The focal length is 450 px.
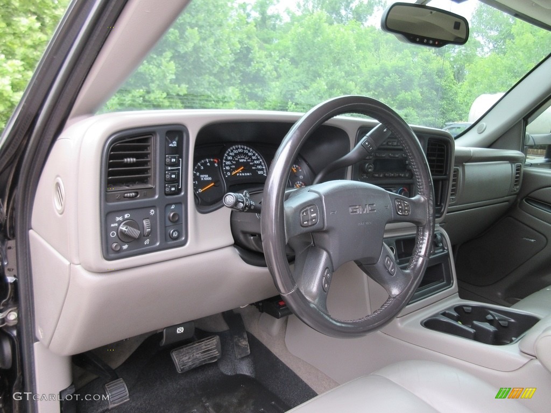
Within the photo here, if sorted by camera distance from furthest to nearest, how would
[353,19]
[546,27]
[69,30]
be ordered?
[546,27] > [353,19] > [69,30]

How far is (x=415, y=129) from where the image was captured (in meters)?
2.03

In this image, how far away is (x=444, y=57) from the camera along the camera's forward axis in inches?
97.7

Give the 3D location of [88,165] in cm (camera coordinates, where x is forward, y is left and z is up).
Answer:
(116, 48, 10)

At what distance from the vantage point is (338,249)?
4.07 ft

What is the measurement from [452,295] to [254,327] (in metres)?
1.00

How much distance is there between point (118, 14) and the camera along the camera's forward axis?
104 cm

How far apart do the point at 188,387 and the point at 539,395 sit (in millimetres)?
1434

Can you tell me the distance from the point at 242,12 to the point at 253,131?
21.2 inches

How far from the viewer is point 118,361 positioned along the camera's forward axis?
2.07 m

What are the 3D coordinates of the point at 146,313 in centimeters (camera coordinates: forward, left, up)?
(148, 42, -35)

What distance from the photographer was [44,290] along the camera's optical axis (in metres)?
1.42

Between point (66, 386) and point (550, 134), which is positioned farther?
point (550, 134)

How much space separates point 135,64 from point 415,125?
1.38 metres

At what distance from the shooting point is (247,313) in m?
2.40

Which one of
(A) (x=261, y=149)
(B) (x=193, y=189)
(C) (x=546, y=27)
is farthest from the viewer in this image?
(C) (x=546, y=27)

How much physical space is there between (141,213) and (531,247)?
2.66 metres

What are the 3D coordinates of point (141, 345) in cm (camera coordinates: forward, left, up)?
(215, 64, -66)

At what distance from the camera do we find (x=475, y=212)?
279cm

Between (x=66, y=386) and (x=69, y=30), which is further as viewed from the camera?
(x=66, y=386)

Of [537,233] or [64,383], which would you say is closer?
[64,383]

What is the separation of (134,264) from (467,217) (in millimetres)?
2165

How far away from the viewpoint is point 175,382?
2.10 meters
